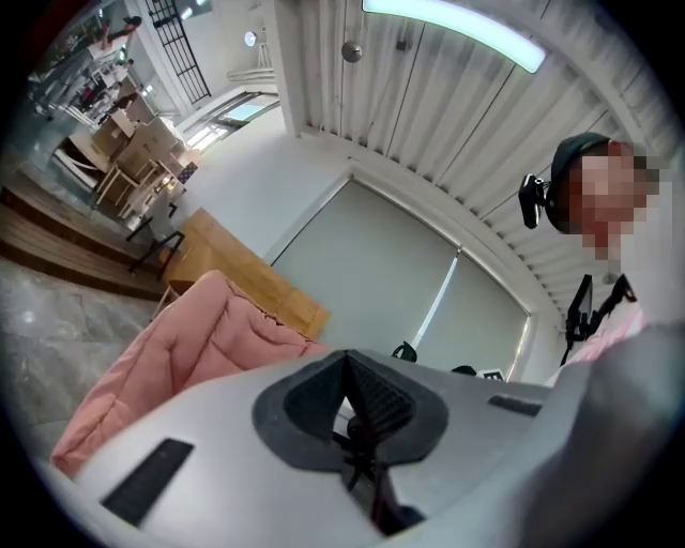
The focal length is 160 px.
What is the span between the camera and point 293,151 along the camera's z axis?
172.6 centimetres

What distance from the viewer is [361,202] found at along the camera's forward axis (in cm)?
178.5

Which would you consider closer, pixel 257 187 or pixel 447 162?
pixel 447 162

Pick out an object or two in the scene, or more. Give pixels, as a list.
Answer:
- pink chair (181, 352)

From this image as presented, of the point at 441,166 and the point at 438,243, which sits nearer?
the point at 441,166

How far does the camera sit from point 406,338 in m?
1.42

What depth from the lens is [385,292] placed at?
152.1 cm

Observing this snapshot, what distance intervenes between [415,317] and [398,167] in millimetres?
1671

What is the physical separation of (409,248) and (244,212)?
176.6 cm

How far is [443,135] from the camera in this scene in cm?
106.5

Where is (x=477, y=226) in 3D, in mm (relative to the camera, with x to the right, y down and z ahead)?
(1553, -543, 1510)

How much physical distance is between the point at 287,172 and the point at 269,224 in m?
0.70

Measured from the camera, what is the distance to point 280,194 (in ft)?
5.03

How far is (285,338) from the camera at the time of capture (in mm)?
562

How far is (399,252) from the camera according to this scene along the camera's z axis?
1.64 meters

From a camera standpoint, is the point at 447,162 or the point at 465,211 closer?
the point at 447,162

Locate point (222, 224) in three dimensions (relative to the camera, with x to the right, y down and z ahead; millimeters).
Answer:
(-1232, -502, 1389)

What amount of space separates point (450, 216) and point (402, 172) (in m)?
0.73
